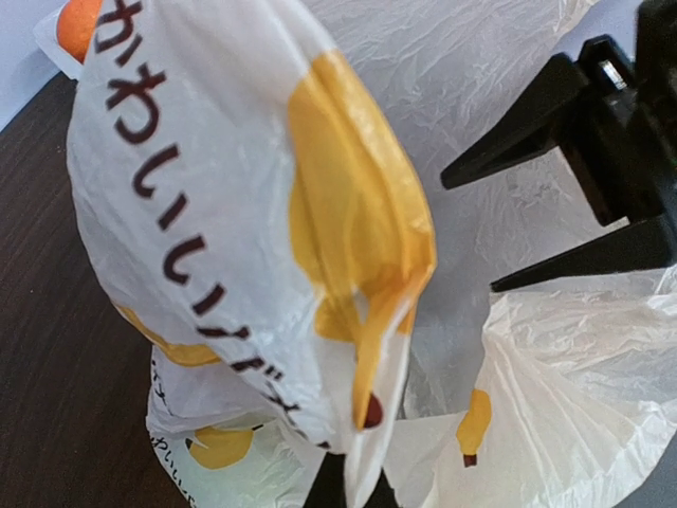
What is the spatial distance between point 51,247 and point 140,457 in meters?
0.209

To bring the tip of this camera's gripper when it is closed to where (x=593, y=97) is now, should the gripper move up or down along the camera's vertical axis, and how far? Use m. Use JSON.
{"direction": "up", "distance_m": 0.119}

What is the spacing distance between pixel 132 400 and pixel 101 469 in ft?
0.211

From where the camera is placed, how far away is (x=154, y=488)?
0.198 meters

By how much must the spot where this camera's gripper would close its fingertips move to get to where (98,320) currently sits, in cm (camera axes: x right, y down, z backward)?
(-20.5, -0.8, -14.8)

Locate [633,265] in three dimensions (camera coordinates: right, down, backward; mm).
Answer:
(108, 0, -105)

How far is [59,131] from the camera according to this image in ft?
1.012

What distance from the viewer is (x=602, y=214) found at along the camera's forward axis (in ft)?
0.477

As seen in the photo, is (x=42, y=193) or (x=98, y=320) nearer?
(x=98, y=320)

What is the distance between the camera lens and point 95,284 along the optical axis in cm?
25.2

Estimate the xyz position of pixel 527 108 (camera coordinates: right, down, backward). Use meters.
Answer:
(0.073, -0.063, -0.122)

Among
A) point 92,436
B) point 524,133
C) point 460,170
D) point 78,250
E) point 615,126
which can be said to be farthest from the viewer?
point 78,250

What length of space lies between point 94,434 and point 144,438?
45 mm

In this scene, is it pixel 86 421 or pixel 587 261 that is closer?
pixel 587 261

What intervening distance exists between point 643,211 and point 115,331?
13.43 inches

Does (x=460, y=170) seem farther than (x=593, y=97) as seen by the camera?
Yes

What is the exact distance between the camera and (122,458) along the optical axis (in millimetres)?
202

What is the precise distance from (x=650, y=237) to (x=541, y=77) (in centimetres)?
7.6

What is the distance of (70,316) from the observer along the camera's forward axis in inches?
9.29

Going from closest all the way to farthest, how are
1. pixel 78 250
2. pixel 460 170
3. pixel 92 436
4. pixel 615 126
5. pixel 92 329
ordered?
1. pixel 615 126
2. pixel 460 170
3. pixel 92 436
4. pixel 92 329
5. pixel 78 250

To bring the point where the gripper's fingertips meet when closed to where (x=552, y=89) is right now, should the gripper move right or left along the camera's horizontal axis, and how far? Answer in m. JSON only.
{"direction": "right", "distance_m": 0.079}

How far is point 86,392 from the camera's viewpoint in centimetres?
21.6

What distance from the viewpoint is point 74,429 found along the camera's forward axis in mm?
201

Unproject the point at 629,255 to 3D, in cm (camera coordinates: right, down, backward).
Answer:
(10.7, -0.4, -10.5)

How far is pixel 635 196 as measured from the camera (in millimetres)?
107

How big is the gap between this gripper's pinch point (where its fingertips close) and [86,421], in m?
0.243
